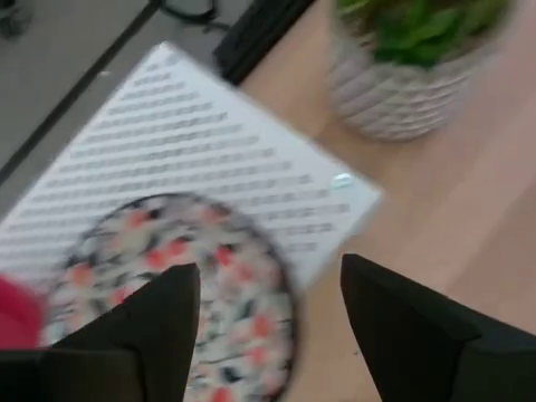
Scanning the image from right to left, would you reach the green plant at pixel (x=423, y=31) before or after the gripper?
[1] after
[2] before
Answer: 2
Suppose someone nudged the green plant at pixel (x=423, y=31) farther from the gripper. In the camera's view, would it shift right or left?
[1] right
[2] left
Answer: 1
